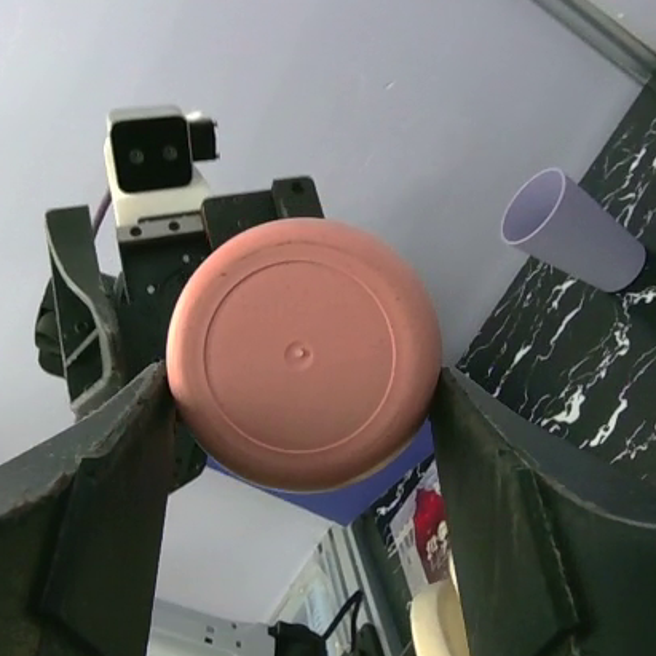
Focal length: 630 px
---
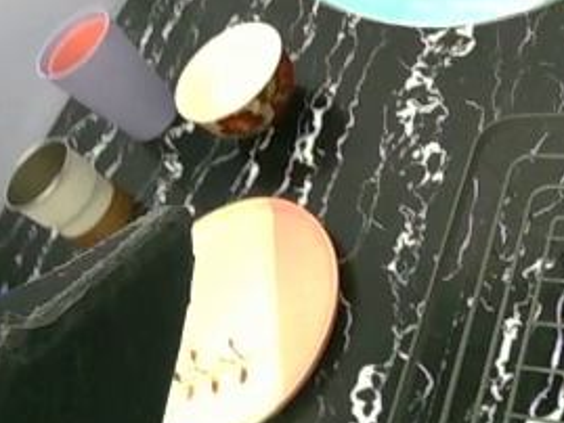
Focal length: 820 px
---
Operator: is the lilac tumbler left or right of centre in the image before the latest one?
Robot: Right
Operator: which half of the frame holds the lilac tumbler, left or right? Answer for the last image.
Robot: Left
